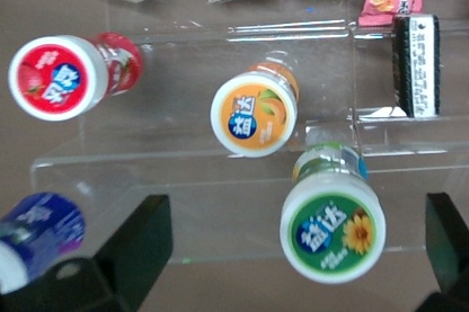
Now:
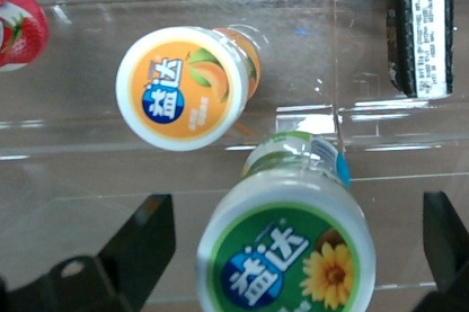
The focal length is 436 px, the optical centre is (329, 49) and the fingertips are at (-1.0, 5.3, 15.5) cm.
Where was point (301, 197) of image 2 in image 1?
[342, 190]
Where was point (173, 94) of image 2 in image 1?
[249, 119]
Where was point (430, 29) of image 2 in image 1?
[423, 70]
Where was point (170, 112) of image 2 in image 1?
[247, 131]
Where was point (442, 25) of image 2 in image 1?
[432, 66]
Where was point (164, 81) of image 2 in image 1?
[243, 111]
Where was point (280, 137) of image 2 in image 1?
[319, 147]
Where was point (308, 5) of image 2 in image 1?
[333, 43]
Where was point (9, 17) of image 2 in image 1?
[121, 59]
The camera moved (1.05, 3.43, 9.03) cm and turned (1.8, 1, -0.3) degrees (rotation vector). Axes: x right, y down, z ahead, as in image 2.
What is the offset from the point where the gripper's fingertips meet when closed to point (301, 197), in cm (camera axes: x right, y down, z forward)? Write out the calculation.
In image 1: (342, 190)
Lens distortion: small
Corrected for the turn = (342, 190) rotated by (-1.8, -1, 0.3) degrees = (334, 205)
Shift in x = 334 − 301 = 33 px
Pixels from centre = 334 − 329 = 5 px
Depth = (focal length × move right − pixels from centre × move ahead) ÷ shift = (436 × 1.05 − 5 × 9.03) ÷ 33 = (457.8 − 45.15) ÷ 33 = 412.65 ÷ 33 = 12.5 cm
Right of the camera = (x − centre x) × depth ÷ focal length = (301 − 329) × 12.5 ÷ 436 = -0.8 cm
Down from the camera = (y − centre y) × depth ÷ focal length = (197 − 49) × 12.5 ÷ 436 = 4.2 cm
Offset = (right, down, depth) − fingertips = (-0.8, 4.2, 12.5) − (-1.0, 5.3, 15.5) = (0.2, -1.1, -3.0) cm
Would closing now pinch that exact spot? maybe
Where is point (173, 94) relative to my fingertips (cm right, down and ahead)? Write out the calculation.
In image 1: (249, 119)
Lens distortion: small
Corrected for the turn = (249, 119) rotated by (-1.8, -1, 0.3) degrees = (240, 133)
Shift in x = 240 − 173 = 67 px
Pixels from centre = 240 − 329 = -89 px
Depth = (focal length × move right − pixels from centre × move ahead) ÷ shift = (436 × 1.05 − (-89) × 9.03) ÷ 67 = (457.8 − (-803.67)) ÷ 67 = 1261.47 ÷ 67 = 18.8 cm
Right of the camera = (x − centre x) × depth ÷ focal length = (173 − 329) × 18.8 ÷ 436 = -6.7 cm
Down from the camera = (y − centre y) × depth ÷ focal length = (94 − 49) × 18.8 ÷ 436 = 1.9 cm
Offset = (right, down, depth) − fingertips = (-6.7, 1.9, 18.8) − (-1.0, 5.3, 15.5) = (-5.7, -3.4, 3.3) cm
Would closing now pinch that exact spot? no
